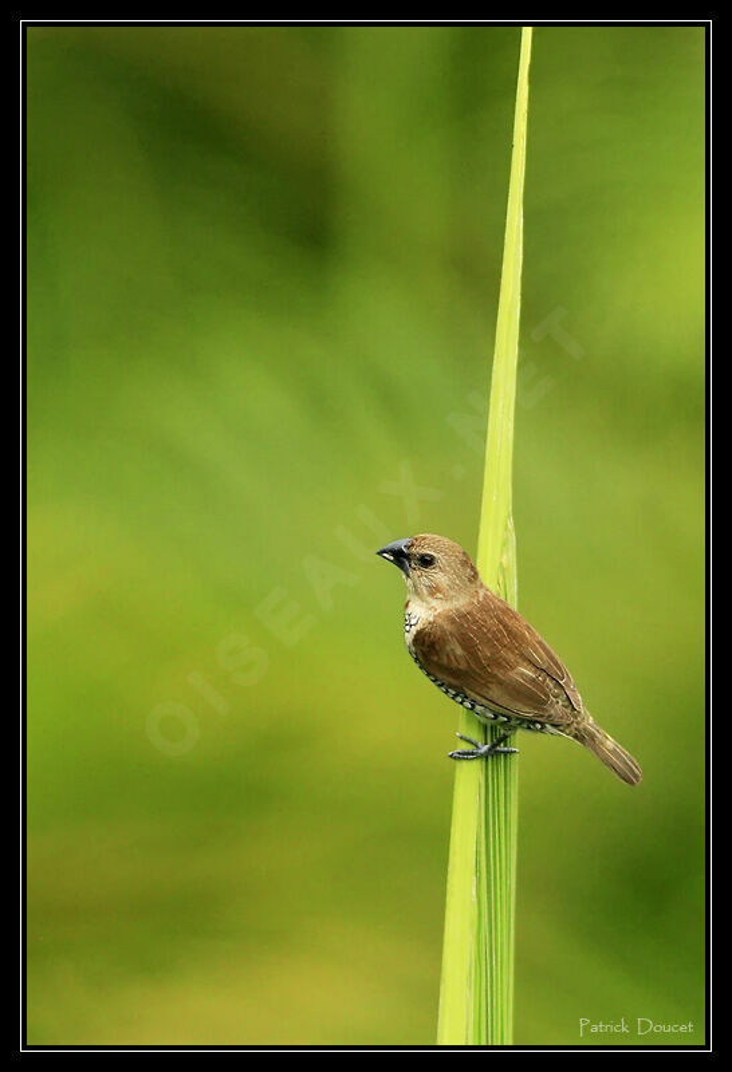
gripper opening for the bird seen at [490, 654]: 3.6cm
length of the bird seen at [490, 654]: 11.2cm
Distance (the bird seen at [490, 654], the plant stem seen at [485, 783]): 6.0cm
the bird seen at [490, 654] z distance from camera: 48.8cm
